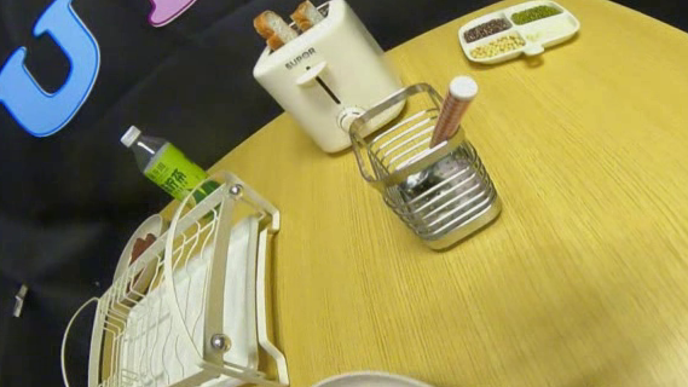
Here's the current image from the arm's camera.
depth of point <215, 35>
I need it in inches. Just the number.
26.7
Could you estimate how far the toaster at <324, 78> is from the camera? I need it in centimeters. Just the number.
41.3
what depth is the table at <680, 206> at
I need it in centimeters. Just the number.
19.4
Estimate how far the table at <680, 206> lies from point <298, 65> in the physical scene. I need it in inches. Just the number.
15.0
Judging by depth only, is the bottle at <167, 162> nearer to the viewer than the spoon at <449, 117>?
nope
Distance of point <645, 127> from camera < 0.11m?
nope
